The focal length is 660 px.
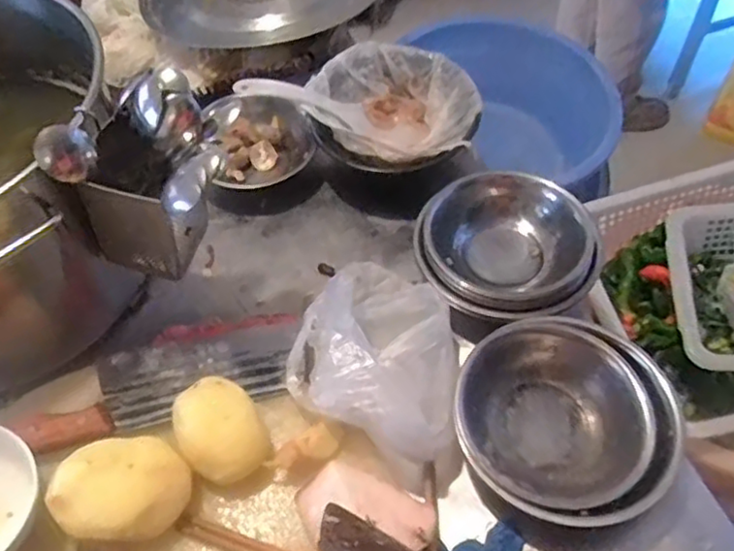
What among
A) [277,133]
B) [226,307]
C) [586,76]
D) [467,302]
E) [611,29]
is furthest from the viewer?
[611,29]

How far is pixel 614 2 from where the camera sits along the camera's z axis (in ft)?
5.07

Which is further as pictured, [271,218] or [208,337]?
[271,218]

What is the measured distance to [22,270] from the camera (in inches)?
21.69

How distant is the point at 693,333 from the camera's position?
0.69 metres

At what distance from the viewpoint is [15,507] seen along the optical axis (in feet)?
1.60

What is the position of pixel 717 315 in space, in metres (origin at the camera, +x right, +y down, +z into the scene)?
(0.397, 0.046, 0.764)

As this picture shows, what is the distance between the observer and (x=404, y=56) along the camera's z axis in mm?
745

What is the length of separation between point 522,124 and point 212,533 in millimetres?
1054

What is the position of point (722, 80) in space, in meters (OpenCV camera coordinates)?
(0.886, -0.487, 1.677)

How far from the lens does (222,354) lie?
22.57 inches

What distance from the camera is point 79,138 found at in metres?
0.47

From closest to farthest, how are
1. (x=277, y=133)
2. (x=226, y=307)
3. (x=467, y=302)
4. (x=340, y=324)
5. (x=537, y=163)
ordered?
(x=340, y=324) → (x=467, y=302) → (x=226, y=307) → (x=277, y=133) → (x=537, y=163)

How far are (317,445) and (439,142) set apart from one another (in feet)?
1.16

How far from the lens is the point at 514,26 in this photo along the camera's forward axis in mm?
1254

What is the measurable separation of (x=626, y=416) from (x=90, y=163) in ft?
1.52

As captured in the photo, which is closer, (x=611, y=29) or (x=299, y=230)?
(x=299, y=230)

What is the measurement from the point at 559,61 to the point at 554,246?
2.316 ft

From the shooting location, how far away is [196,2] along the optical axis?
34.45 inches

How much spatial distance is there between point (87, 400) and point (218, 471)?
0.467 feet

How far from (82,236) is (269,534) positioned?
0.28 metres

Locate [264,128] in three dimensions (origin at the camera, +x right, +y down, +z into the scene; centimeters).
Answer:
(-11.9, -17.0, 75.9)

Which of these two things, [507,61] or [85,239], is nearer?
[85,239]
